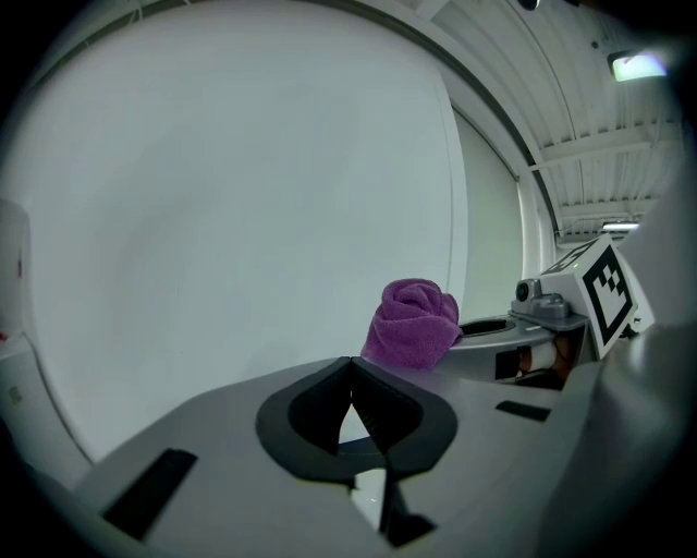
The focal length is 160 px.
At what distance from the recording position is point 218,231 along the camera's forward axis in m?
0.24

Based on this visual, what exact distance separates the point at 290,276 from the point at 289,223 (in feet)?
0.32

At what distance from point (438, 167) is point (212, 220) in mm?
603

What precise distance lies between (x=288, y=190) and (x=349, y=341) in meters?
0.33

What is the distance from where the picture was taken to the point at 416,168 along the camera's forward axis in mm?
387

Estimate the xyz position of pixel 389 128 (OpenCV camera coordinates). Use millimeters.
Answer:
(111, -419, 354)

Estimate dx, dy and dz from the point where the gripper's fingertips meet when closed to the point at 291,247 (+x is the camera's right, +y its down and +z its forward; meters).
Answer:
(-0.115, -0.111, 0.182)

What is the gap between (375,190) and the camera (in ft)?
1.14

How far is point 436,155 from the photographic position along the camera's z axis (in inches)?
16.33

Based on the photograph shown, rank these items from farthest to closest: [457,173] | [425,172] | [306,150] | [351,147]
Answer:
[457,173], [425,172], [351,147], [306,150]

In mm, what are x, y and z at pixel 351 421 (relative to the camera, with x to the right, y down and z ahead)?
(5, 380, 357)

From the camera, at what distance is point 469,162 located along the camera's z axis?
775 mm

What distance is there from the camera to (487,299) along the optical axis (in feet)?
2.75

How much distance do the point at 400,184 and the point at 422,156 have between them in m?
0.15

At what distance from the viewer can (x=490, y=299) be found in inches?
33.84

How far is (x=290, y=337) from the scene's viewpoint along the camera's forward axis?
11.72 inches

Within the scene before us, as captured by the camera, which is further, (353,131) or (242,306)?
(353,131)

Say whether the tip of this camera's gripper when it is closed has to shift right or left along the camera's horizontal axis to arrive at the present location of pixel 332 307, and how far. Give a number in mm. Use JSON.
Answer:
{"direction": "left", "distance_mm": 41}

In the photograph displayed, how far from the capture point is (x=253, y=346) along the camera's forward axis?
27.3 centimetres

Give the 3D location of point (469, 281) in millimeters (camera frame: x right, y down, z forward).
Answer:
(625, 14, 741)

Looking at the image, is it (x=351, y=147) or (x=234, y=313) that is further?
(x=351, y=147)

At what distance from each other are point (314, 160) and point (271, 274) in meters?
0.25

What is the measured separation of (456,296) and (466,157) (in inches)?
37.96

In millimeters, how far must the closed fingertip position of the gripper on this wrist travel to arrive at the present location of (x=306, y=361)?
250

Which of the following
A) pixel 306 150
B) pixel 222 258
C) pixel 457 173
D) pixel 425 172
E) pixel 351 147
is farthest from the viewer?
pixel 457 173

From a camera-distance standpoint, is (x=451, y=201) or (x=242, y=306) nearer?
(x=242, y=306)

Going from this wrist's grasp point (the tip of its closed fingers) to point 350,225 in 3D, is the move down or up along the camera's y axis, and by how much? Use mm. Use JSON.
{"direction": "up", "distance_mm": 165}
